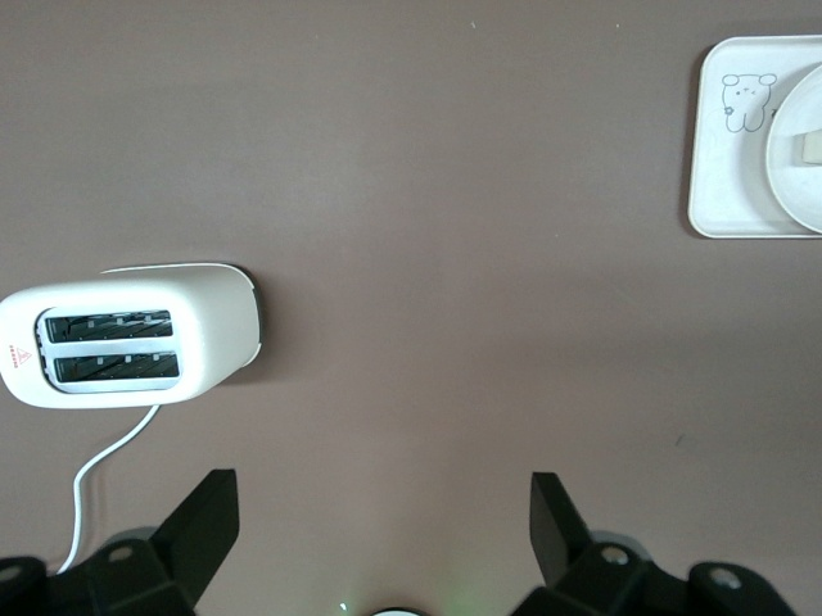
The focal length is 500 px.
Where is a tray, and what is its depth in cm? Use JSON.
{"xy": [749, 76], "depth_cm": 55.8}
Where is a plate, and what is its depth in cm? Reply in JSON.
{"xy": [794, 180], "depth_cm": 57.9}
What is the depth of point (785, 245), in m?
0.597
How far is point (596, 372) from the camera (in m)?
0.634
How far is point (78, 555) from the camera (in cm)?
71.0
